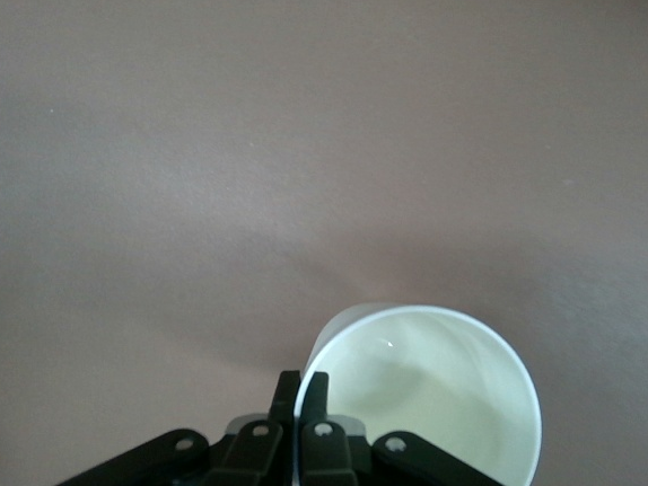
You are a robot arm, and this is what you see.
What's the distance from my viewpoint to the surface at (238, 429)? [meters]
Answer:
Maybe 0.124 meters.
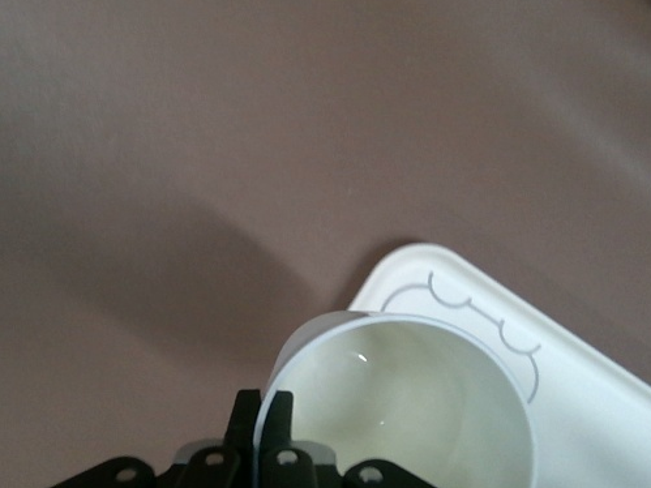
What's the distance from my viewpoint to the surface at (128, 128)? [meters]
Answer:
Maybe 0.264 meters.
